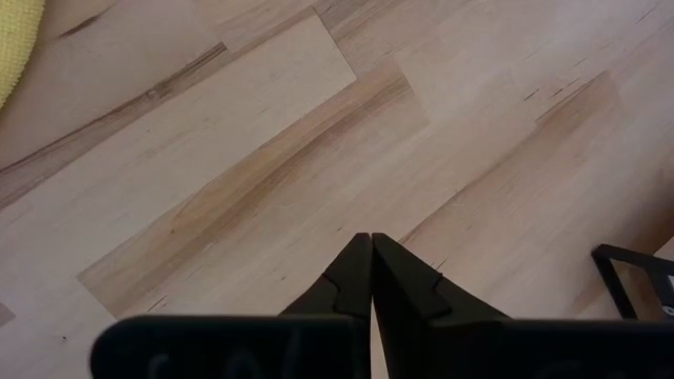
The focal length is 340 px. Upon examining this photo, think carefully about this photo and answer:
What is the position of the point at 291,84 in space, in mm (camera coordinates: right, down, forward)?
(-25, -57, 180)

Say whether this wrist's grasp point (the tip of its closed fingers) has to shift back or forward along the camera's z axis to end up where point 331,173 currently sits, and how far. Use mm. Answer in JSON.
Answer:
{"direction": "forward", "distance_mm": 80}

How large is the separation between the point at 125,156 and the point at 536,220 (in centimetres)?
25.0

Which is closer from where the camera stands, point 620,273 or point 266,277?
point 266,277

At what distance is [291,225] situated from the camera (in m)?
0.185

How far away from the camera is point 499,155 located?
0.723ft

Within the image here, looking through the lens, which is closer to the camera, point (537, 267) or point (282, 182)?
point (282, 182)

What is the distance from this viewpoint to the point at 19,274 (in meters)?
0.151

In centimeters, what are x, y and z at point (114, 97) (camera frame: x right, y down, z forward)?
(-10.5, -4.5, 15.7)

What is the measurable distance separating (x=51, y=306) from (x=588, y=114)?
0.339 m

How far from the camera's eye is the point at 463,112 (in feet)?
0.692

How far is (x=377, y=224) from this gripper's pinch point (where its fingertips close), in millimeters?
91

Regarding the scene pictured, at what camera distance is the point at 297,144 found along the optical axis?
183 millimetres

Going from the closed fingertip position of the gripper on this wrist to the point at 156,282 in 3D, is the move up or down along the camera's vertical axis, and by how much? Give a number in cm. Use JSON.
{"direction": "down", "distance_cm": 2.5}

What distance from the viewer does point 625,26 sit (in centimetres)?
24.4

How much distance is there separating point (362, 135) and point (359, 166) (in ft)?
0.059

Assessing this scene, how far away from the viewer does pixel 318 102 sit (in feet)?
0.607

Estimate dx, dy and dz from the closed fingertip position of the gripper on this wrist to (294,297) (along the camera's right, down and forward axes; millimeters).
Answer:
(-35, 38, 79)

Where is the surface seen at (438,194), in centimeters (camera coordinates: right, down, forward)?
(6.1, 0.1, 21.0)

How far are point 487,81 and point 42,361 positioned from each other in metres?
0.280

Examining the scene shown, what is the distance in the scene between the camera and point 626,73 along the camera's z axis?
0.247m

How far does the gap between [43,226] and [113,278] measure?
1.47 inches

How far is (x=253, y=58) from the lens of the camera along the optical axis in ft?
0.571

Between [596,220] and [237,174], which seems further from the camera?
[596,220]

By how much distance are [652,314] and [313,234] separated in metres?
0.261

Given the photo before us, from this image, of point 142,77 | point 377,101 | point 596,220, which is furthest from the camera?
point 596,220

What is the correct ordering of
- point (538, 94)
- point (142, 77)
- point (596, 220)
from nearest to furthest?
point (142, 77) → point (538, 94) → point (596, 220)
